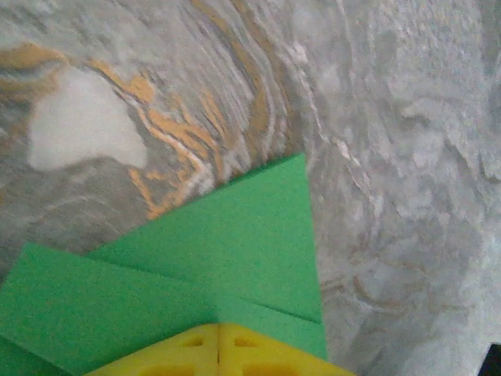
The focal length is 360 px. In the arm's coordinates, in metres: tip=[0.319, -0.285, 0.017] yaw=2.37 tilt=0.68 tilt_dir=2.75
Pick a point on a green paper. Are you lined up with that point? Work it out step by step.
Green paper: pixel (216, 255)
Where the gripper would land if lowered straight down: (211, 341)
Gap right in the image ≈ -0.002 m
Gap up in the image ≈ 0.025 m
Image right, in the arm's axes = (cos(yaw), sin(yaw)) = (cos(2.37), sin(2.37)) = (-0.717, 0.697)
Image up, in the arm's axes = (-sin(yaw), cos(yaw)) = (-0.697, -0.717)
Move = gap right * image right + gap up * image up = -0.002 * (-0.717, 0.697) + 0.025 * (-0.697, -0.717) = (-0.016, -0.019) m
Goal = tip + move = (0.319, -0.285) + (-0.016, -0.019) = (0.303, -0.304) m
Length of the move = sqrt((-0.016)^2 + (-0.019)^2) = 0.025 m
Lined up (within 0.02 m)? 0.025 >= 0.02, so no
